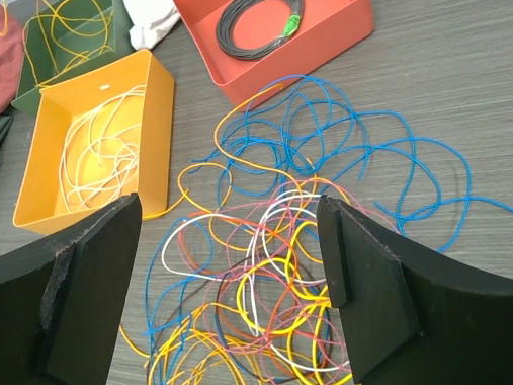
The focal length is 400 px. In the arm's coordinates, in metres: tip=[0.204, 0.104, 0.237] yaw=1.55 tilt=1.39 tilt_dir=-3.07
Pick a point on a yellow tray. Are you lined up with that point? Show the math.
Yellow tray: at (37, 186)
Where the gripper would land if it went straight down: (349, 299)
Gap right in the picture ~ -0.364 m
Gap up in the picture ~ 0.151 m
Picture right, in the arm's axes = (cos(yaw), sin(yaw)) = (cos(1.55), sin(1.55)) = (0.021, 1.000)
Picture up, in the arm's axes = (-sin(yaw), cos(yaw)) = (-1.000, 0.021)
Move = gap right * picture right + gap up * picture up = -0.364 * (0.021, 1.000) + 0.151 * (-1.000, 0.021) = (-0.159, -0.361) m
New position = tip + move = (0.204, 0.104) + (-0.159, -0.361) = (0.045, -0.257) m
Length of the move = sqrt((-0.159)**2 + (-0.361)**2) = 0.394 m
Lined up (within 0.02 m)? 0.394 >= 0.02, so no
